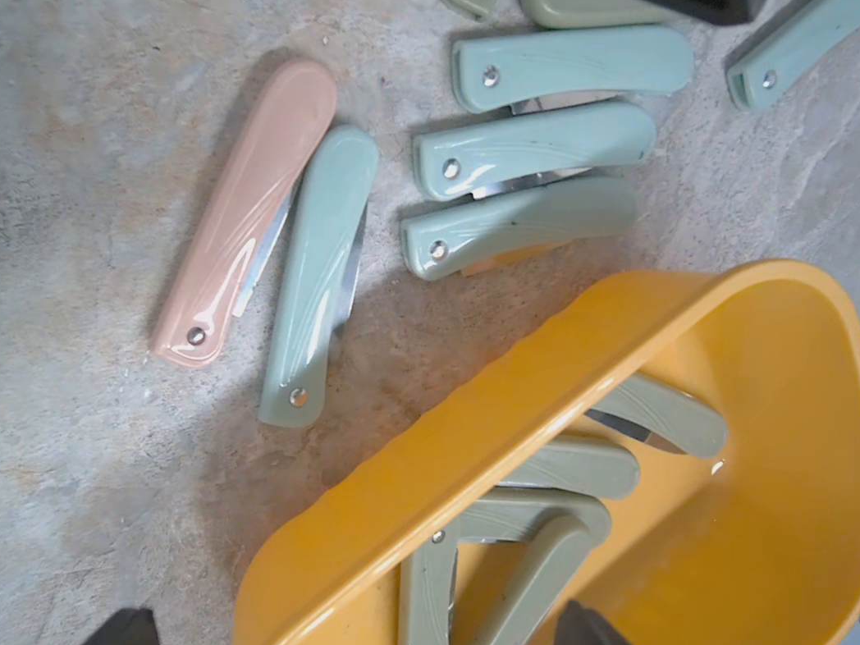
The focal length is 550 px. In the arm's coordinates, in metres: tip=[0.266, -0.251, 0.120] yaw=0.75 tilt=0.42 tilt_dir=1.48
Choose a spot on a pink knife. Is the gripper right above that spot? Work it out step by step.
Pink knife: at (296, 105)
Going straight down, the gripper lands at: (271, 417)
Gap right in the image ≈ 0.010 m
Gap up in the image ≈ 0.093 m
Image right, in the arm's axes = (cos(yaw), sin(yaw)) = (cos(0.75), sin(0.75)) = (0.732, 0.682)
Image up, in the arm's axes = (-sin(yaw), cos(yaw)) = (-0.682, 0.732)
Move = gap right · image right + gap up · image up = 0.010 · (0.732, 0.682) + 0.093 · (-0.682, 0.732) = (-0.056, 0.075) m
Goal = tip + move = (0.266, -0.251) + (-0.056, 0.075) = (0.210, -0.176) m
Distance to move = √((-0.056)² + 0.075²) = 0.094 m
Lined up (within 0.02 m)? 0.094 ≥ 0.02, so no
